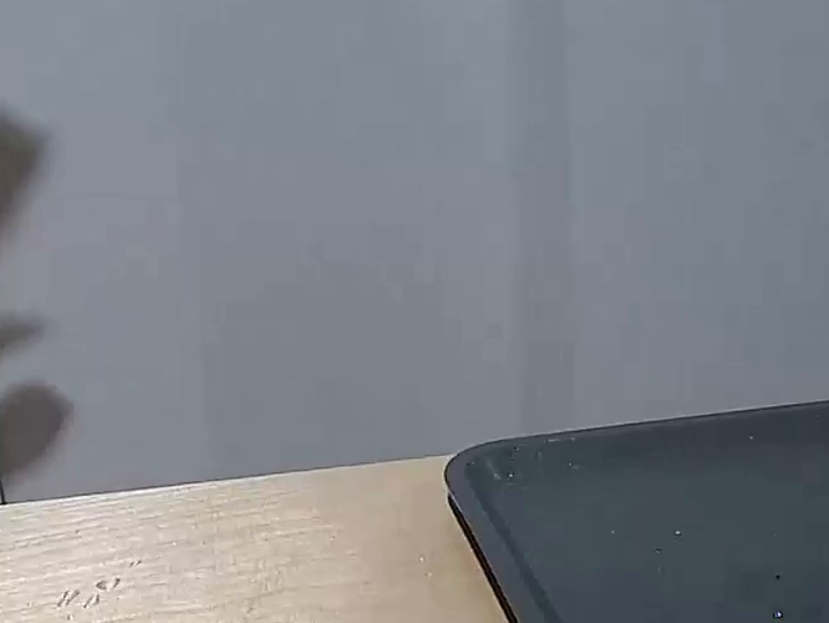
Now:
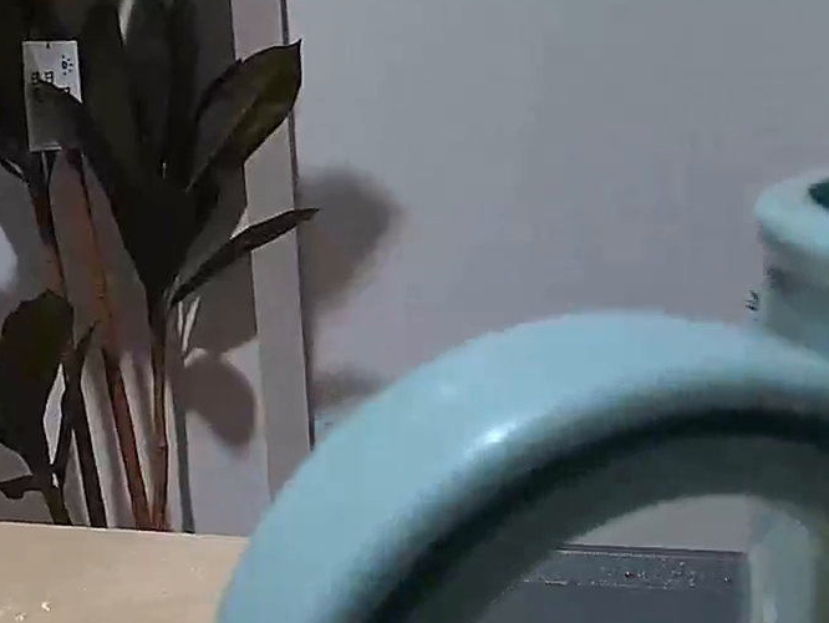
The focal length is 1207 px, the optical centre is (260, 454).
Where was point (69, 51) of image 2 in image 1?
out of view
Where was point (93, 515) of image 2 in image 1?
out of view
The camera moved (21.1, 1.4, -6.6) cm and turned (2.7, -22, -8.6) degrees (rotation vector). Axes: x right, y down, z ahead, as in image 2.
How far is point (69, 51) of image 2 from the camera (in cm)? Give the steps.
In image 1: out of view, so can't triangulate
Estimated depth ≈ 141.3 cm
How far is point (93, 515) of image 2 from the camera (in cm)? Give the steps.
In image 1: out of view, so can't triangulate
Estimated depth ≈ 160.9 cm
